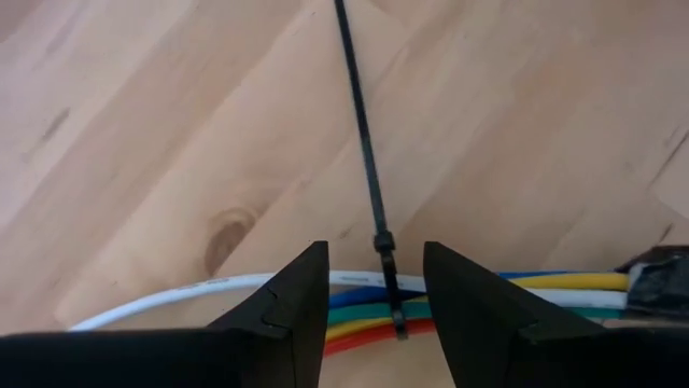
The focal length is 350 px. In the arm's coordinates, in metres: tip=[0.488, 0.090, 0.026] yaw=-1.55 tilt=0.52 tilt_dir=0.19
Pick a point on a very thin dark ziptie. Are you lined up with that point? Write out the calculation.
Very thin dark ziptie: at (383, 240)
Where the gripper would land: (379, 257)
Gap right in the picture ≈ 0.002 m
Gap up in the picture ≈ 0.005 m
Picture right, in the arm's axes = (cos(yaw), sin(yaw)) = (cos(-1.55), sin(-1.55)) = (0.021, -1.000)
Picture up, in the arm's axes = (-sin(yaw), cos(yaw)) = (1.000, 0.021)
Move = gap right × picture right + gap up × picture up = 0.002 × (0.021, -1.000) + 0.005 × (1.000, 0.021) = (0.005, -0.002) m
New position = tip + move = (0.488, 0.090) + (0.005, -0.002) = (0.493, 0.088) m
Length of the move = √(0.005² + (-0.002)²) = 0.005 m
Lined up (within 0.02 m)? 0.005 < 0.02, so yes
